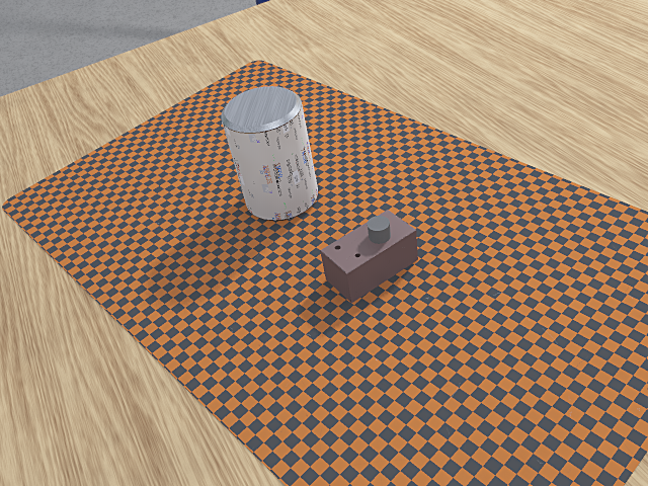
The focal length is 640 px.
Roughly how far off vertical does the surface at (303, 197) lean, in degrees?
about 0°
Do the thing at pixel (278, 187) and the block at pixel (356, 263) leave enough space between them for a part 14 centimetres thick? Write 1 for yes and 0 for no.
0
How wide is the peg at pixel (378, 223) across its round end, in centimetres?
about 2 centimetres
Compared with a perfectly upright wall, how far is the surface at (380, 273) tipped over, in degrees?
about 0°
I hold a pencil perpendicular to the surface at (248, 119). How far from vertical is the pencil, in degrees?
about 0°
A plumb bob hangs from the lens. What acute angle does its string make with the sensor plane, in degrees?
about 43°
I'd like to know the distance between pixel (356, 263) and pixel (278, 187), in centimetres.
about 12 centimetres
